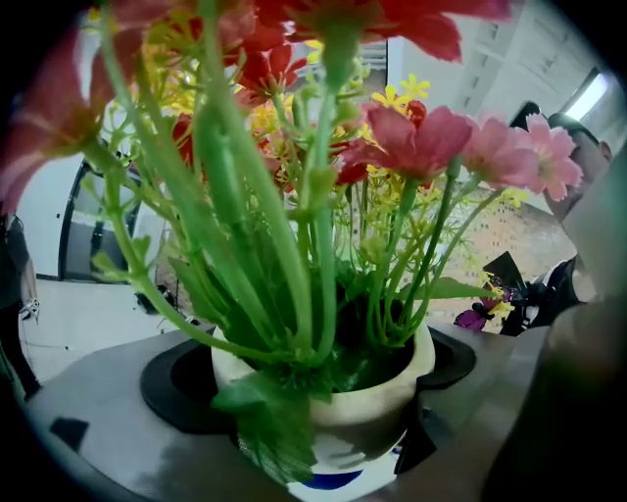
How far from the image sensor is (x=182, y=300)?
6.573ft

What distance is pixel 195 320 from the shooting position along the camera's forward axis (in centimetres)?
151.2
